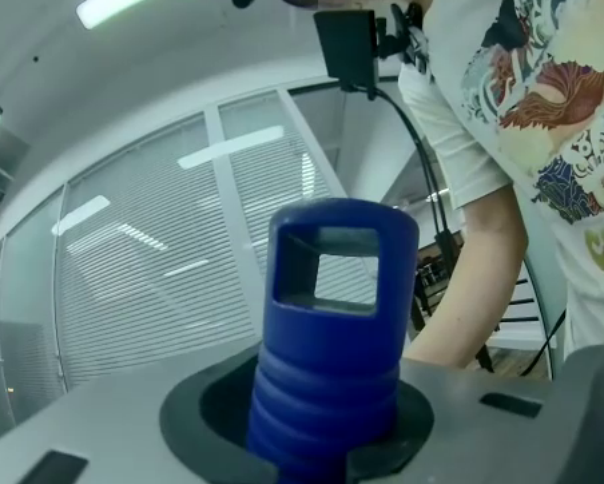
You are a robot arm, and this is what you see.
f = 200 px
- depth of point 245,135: 109.7 centimetres
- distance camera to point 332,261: 88.1 centimetres
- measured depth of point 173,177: 101.6 centimetres
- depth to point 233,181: 99.1 centimetres
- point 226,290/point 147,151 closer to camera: Point 226,290
